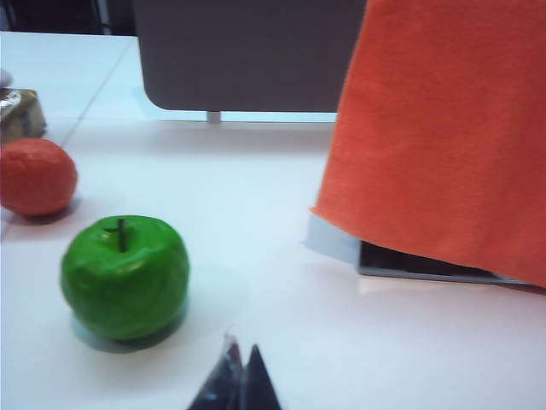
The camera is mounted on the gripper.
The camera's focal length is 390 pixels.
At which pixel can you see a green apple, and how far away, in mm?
(125,275), 224 millimeters
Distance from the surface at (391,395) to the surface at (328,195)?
150 millimeters
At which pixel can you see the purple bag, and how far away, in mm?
I can't spot any purple bag.
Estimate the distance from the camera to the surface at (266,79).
603 millimeters
